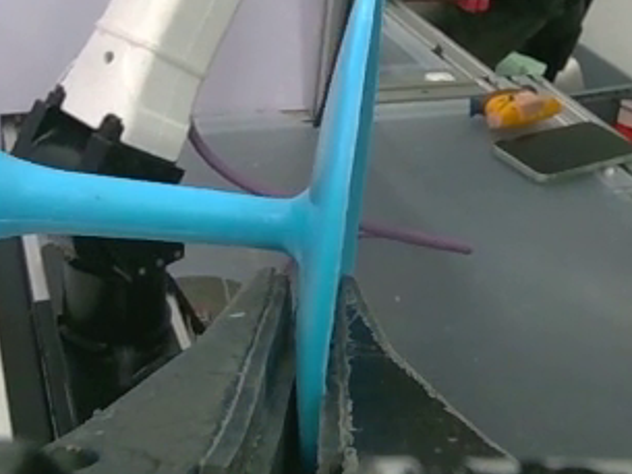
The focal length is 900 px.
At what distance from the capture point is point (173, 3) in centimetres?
45.7

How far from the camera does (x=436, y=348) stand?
1.970 ft

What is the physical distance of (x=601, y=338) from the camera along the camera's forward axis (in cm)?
62.9

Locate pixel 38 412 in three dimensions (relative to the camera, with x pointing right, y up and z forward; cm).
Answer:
(-15.6, -9.8, 51.5)

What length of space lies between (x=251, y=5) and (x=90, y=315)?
388 millimetres

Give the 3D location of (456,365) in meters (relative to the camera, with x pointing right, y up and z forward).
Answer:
(0.092, -0.083, 0.589)

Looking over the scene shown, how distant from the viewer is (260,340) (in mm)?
109

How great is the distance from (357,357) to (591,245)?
0.67 metres

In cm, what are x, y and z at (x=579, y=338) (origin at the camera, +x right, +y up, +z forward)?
(18.4, -7.0, 62.7)

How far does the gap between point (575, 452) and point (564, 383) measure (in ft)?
0.20

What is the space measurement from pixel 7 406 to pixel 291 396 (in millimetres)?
455

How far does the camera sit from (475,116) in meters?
0.93

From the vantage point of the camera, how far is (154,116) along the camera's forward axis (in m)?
0.47

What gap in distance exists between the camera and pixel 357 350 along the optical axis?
10.7cm

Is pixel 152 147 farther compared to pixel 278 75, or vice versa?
pixel 278 75

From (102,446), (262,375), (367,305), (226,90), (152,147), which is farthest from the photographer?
(226,90)

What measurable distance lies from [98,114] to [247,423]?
0.40m

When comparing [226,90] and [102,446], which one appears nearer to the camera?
[102,446]

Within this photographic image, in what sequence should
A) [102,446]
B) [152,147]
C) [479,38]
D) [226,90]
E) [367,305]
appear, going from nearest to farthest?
[102,446]
[152,147]
[367,305]
[226,90]
[479,38]

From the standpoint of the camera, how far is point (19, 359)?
0.55m

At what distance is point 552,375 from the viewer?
591mm

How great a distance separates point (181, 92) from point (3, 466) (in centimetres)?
45.5

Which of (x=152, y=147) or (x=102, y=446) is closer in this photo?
(x=102, y=446)
